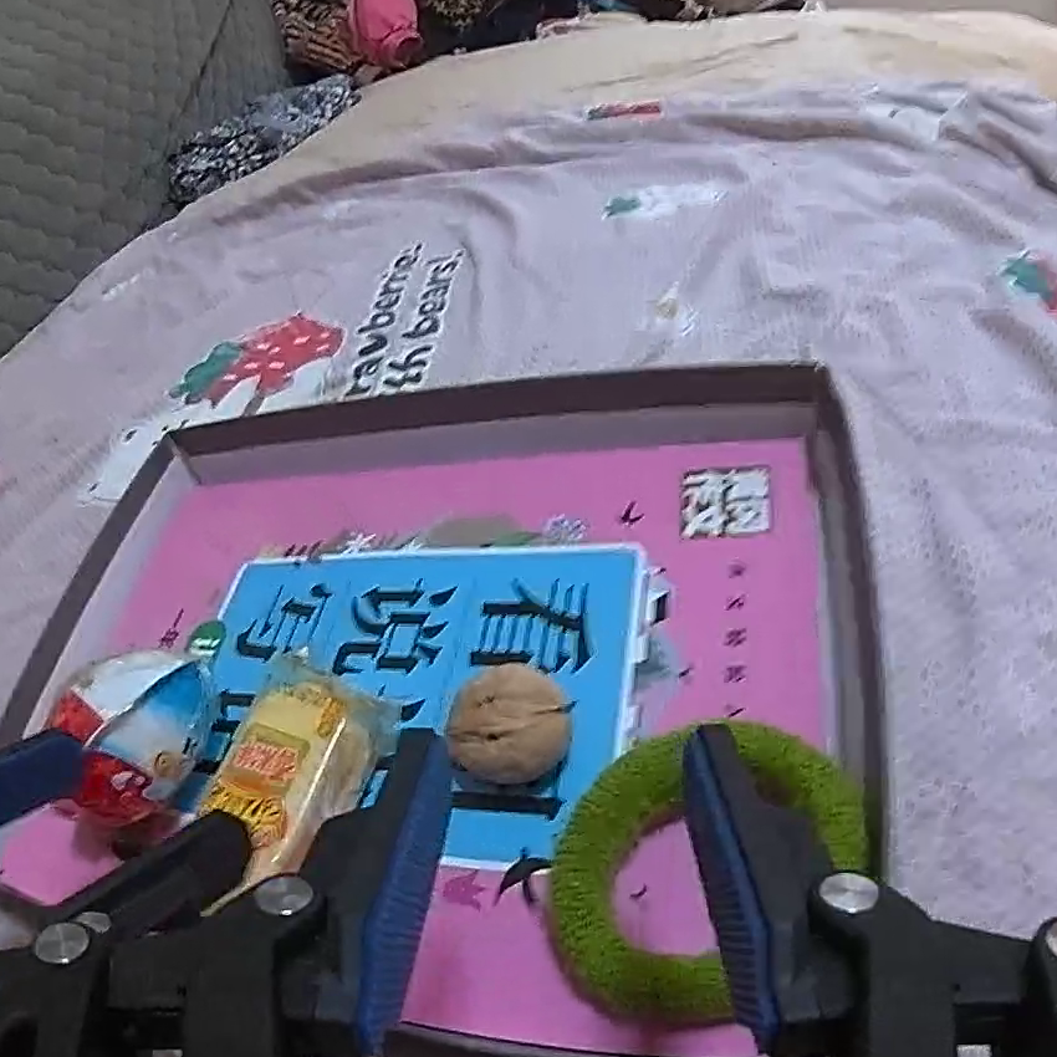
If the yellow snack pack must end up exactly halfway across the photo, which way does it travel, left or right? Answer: right
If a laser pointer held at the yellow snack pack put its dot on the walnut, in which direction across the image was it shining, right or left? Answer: right
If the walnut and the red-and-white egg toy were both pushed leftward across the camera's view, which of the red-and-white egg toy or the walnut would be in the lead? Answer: the red-and-white egg toy
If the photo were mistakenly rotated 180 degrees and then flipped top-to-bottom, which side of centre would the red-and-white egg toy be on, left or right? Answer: right
